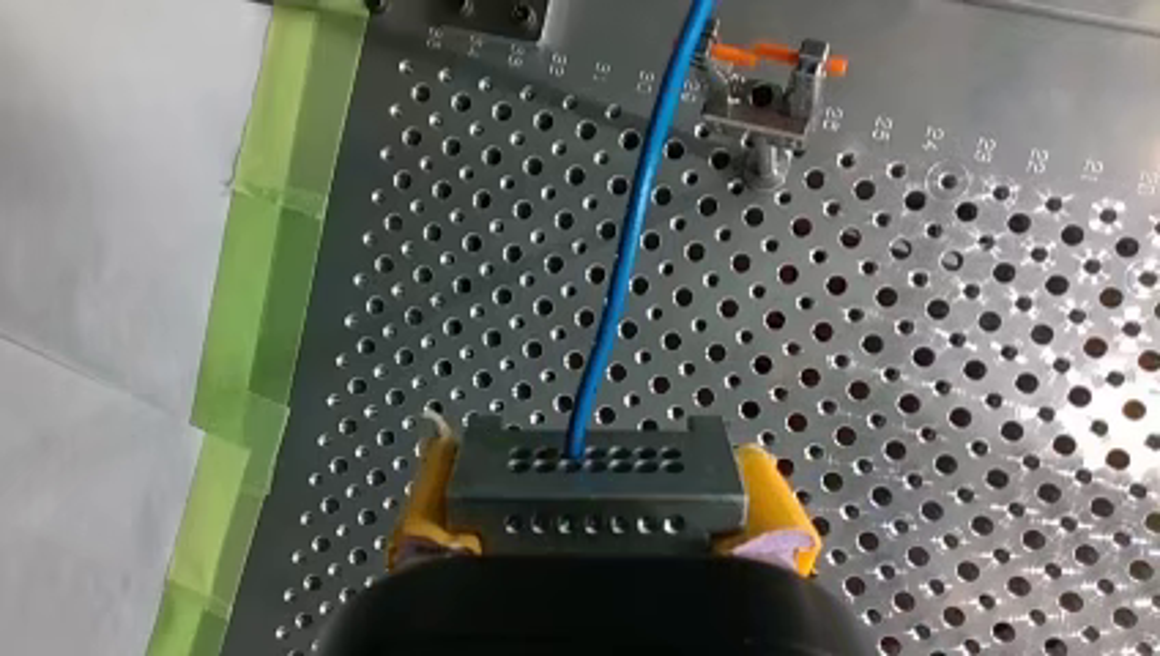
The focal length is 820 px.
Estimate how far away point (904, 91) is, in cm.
33.3
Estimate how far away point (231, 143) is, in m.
0.402
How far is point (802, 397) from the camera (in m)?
0.349
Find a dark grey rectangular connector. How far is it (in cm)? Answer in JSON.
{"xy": [638, 498], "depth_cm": 11.2}
